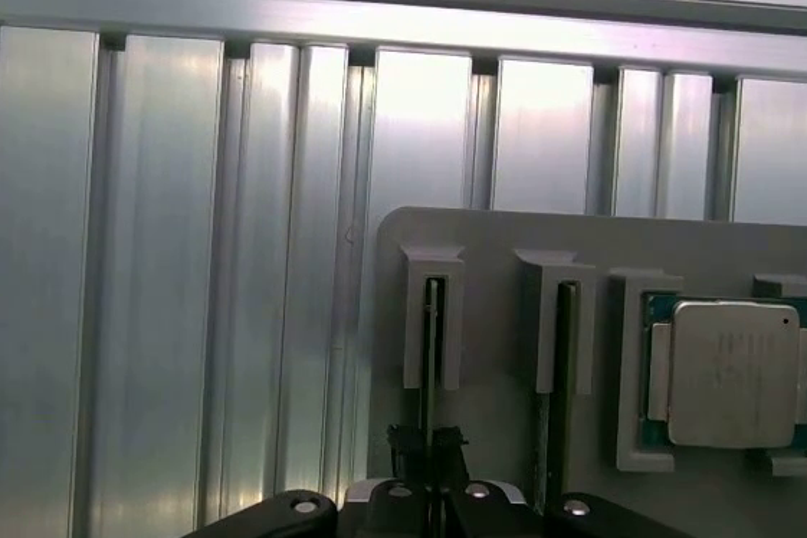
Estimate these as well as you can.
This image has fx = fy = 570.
The square silver processor — how wide is it in reality in centimeters? Just the number. 3.8
